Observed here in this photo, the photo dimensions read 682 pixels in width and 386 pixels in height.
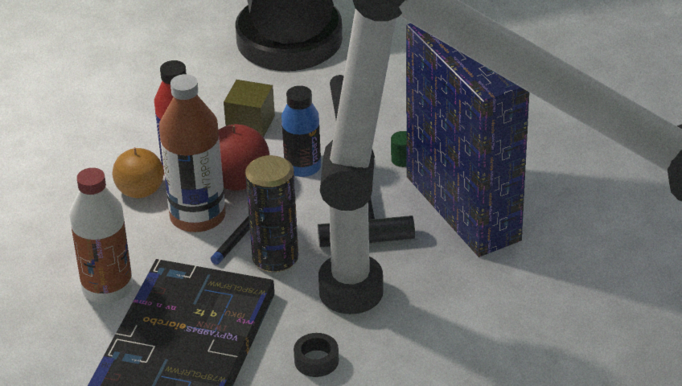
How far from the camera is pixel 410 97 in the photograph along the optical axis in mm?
2048

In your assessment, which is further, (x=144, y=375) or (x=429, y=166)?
(x=429, y=166)

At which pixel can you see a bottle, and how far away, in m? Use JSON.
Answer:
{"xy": [301, 132], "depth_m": 2.099}

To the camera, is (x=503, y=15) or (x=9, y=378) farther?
(x=503, y=15)

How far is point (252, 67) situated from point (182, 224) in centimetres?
32.6

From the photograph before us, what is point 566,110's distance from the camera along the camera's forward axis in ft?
5.529

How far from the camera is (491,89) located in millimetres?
1894

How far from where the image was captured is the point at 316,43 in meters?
2.295

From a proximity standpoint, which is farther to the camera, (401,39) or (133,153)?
(401,39)

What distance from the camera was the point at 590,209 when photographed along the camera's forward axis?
6.832 ft

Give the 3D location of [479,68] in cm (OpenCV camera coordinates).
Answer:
(15.0, -13.5, 192.4)

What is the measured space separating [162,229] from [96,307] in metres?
0.144

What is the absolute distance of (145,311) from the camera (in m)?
1.938

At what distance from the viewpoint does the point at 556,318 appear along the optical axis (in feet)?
6.378

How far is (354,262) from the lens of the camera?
1.924 meters

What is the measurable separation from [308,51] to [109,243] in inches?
18.91

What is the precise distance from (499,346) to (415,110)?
30.6 centimetres

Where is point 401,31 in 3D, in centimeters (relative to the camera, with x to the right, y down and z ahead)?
(8.1, -21.5, 237.0)
